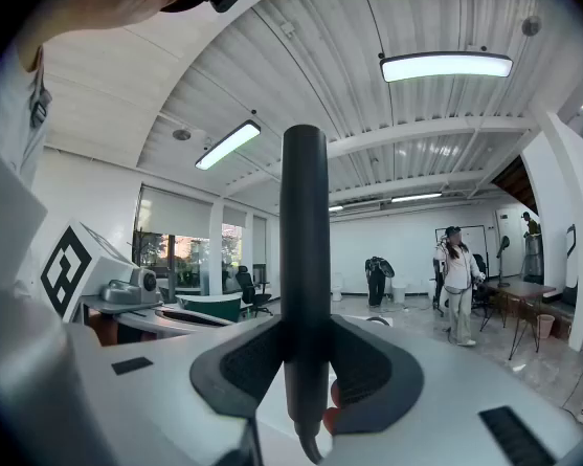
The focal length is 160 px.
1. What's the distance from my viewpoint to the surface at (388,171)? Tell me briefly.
Close to 2.66 meters.
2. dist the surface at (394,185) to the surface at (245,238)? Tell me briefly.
My estimate is 3.79 meters.
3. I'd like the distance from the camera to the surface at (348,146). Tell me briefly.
The camera is 1.90 meters from the surface at (348,146).
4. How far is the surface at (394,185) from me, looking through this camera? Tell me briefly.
Looks like 2.95 meters.
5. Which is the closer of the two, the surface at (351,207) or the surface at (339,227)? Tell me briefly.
Pretty sure it's the surface at (351,207).
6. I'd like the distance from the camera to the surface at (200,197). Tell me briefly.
3.07 meters.
